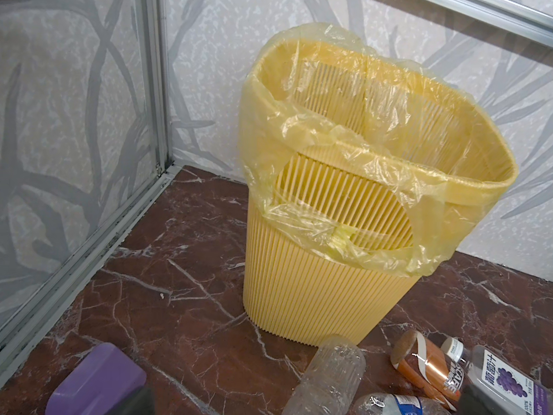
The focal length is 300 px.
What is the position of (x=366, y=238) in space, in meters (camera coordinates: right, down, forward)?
(0.076, 0.025, 0.249)

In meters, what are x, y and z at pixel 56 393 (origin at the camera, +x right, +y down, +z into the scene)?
(-0.227, 0.181, 0.325)

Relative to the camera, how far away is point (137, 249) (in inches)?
19.26

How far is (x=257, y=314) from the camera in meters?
0.415

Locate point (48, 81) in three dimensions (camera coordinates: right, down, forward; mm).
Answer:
(-277, -141, 412)

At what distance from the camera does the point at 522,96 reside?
1.560 feet

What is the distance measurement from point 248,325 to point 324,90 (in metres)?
0.322

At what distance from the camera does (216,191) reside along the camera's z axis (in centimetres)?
62.2

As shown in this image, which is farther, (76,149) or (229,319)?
(76,149)

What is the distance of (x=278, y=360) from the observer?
397 millimetres

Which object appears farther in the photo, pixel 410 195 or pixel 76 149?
pixel 76 149

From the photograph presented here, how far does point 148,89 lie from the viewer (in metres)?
0.596

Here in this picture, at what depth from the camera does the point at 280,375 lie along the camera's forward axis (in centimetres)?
38.4

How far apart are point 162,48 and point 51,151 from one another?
24.8 cm

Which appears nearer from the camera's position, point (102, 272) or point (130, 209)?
point (102, 272)

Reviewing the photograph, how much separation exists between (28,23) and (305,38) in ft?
1.003

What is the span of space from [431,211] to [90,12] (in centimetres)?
49.1

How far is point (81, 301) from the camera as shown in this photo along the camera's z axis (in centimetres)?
41.5

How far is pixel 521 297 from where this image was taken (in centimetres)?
56.1

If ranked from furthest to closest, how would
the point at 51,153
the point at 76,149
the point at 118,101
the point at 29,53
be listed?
the point at 118,101 → the point at 76,149 → the point at 51,153 → the point at 29,53

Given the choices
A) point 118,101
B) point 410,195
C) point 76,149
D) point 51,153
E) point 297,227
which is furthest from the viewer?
point 118,101

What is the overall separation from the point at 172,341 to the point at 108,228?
26.8cm

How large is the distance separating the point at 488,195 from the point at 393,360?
0.275 metres
